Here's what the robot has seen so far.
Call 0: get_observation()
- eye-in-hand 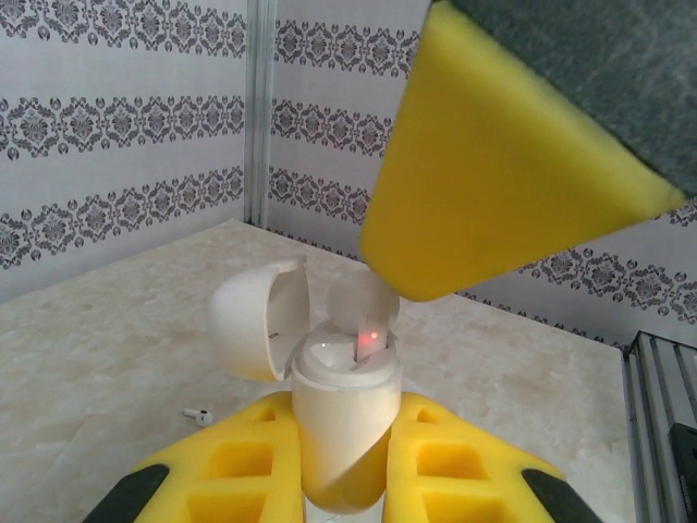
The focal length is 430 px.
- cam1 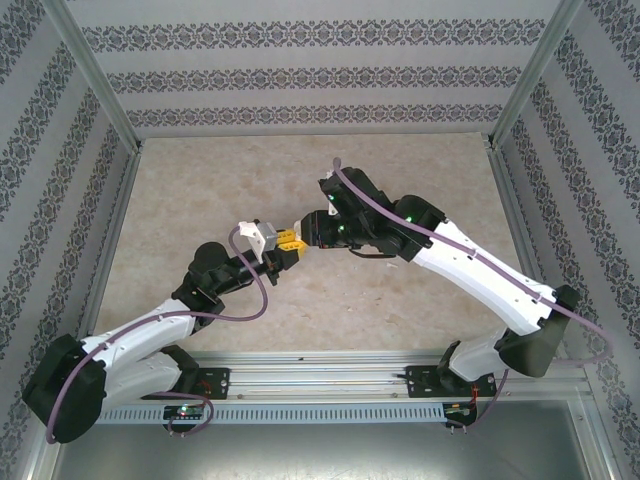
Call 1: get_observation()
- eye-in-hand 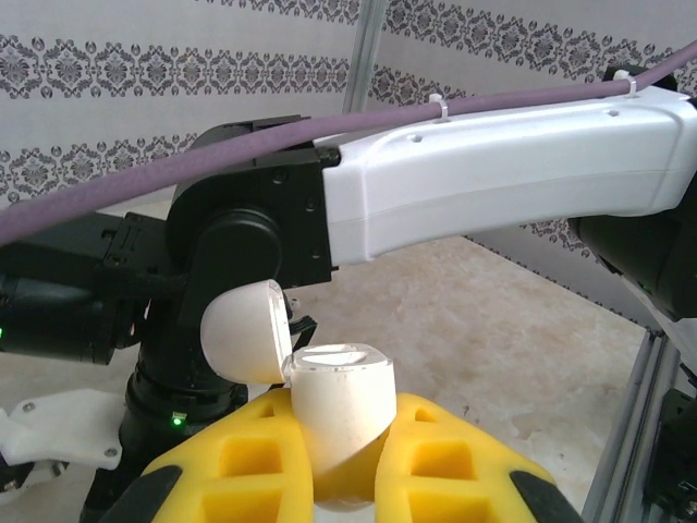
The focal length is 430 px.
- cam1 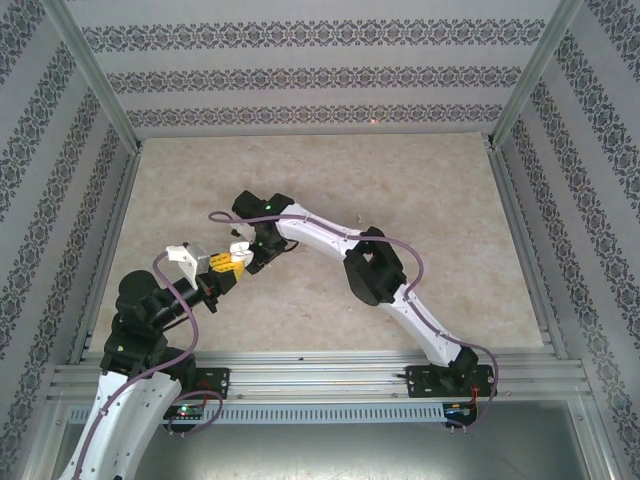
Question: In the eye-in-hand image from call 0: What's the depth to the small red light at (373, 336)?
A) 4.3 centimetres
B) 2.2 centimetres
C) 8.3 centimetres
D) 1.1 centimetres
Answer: C) 8.3 centimetres

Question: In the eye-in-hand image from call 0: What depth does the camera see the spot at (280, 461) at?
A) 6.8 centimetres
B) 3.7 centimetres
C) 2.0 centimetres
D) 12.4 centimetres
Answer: A) 6.8 centimetres

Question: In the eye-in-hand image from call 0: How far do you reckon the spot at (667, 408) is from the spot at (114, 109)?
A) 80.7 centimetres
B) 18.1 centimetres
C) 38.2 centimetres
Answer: A) 80.7 centimetres

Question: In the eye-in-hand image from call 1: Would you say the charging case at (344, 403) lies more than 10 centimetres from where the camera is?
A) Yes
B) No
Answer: B) No

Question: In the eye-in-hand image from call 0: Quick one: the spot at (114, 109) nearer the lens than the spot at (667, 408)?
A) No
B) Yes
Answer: A) No

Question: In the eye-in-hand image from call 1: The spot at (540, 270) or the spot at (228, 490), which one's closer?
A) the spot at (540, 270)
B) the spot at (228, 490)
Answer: B) the spot at (228, 490)

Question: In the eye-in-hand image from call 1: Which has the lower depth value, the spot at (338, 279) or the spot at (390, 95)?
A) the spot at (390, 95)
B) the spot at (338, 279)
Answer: B) the spot at (338, 279)

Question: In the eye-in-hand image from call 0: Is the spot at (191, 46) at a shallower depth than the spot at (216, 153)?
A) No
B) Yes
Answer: B) Yes

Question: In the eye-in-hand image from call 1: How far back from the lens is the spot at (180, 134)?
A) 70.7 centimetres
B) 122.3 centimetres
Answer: A) 70.7 centimetres

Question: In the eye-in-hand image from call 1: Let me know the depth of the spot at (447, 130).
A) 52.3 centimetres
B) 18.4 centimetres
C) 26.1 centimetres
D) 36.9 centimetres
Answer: B) 18.4 centimetres

